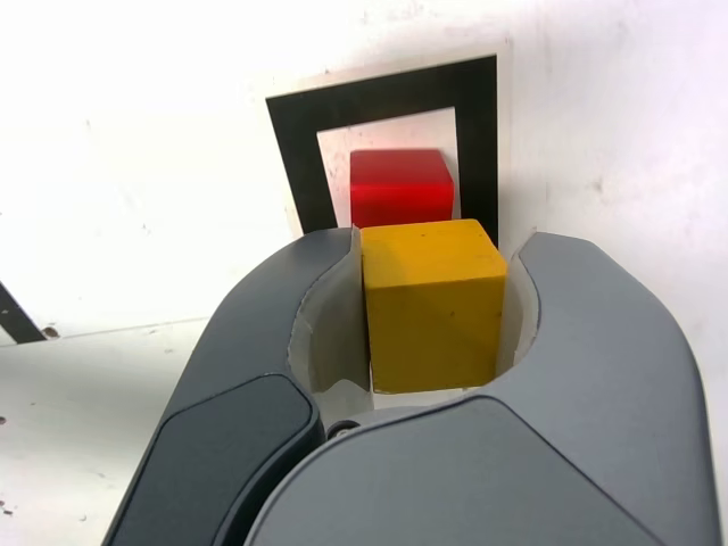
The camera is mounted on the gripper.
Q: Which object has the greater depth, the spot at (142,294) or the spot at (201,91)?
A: The spot at (142,294)
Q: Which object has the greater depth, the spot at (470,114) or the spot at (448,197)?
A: The spot at (470,114)
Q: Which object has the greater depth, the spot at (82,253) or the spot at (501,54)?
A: The spot at (82,253)
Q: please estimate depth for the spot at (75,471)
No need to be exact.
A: 34 centimetres
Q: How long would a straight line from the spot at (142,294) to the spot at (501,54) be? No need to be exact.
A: 21 centimetres
